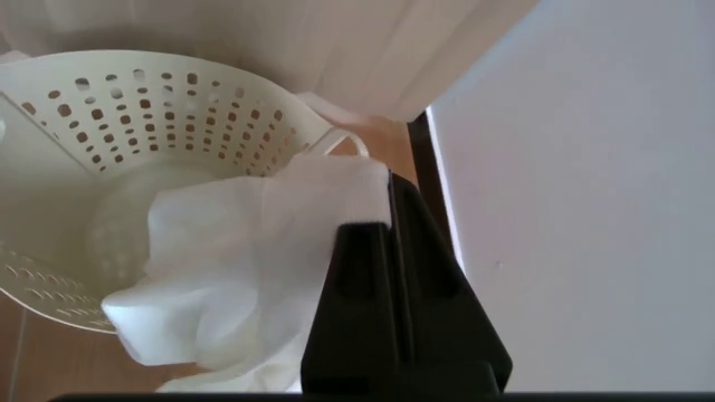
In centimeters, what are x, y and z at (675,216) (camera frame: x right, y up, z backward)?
(45.3, -2.3, -51.3)

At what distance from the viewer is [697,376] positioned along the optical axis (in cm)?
49.1

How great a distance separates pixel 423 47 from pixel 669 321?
655 mm

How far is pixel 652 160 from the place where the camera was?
537mm

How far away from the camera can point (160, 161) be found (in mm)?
725

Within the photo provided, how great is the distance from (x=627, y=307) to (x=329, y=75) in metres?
0.741

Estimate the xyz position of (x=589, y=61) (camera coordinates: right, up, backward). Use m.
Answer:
(0.398, 0.237, -0.618)

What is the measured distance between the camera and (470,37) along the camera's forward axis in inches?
30.51

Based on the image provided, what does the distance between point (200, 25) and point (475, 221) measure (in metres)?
0.717

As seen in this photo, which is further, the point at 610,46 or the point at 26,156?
the point at 610,46

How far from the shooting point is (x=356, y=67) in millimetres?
845

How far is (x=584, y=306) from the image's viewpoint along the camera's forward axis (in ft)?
2.073

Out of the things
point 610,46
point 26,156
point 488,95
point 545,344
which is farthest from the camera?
point 488,95

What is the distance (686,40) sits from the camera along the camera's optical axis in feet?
1.641

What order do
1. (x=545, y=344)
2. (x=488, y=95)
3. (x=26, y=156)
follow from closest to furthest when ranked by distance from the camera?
(x=26, y=156) < (x=545, y=344) < (x=488, y=95)

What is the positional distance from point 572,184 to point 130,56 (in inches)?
29.02

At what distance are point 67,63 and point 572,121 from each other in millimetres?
778

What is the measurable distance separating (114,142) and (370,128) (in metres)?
0.625

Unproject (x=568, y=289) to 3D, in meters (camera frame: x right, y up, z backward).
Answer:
(0.385, -0.163, -0.660)

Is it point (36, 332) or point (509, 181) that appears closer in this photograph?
point (36, 332)

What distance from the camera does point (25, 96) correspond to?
43.8 centimetres

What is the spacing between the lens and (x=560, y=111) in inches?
26.25

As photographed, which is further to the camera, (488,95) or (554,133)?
(488,95)
